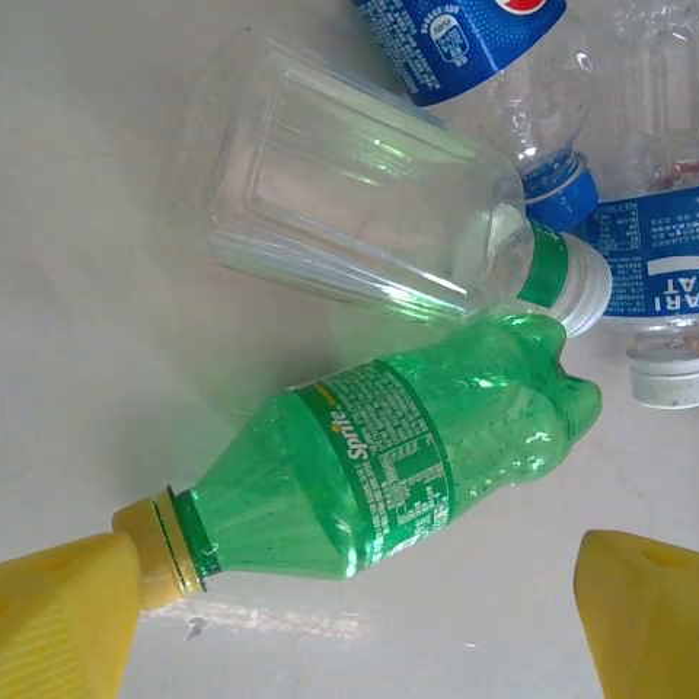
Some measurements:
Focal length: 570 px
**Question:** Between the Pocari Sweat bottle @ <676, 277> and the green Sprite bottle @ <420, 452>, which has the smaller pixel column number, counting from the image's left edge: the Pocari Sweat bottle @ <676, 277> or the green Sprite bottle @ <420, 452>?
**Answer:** the green Sprite bottle

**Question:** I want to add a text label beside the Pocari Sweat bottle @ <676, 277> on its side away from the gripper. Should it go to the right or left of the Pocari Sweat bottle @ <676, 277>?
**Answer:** right

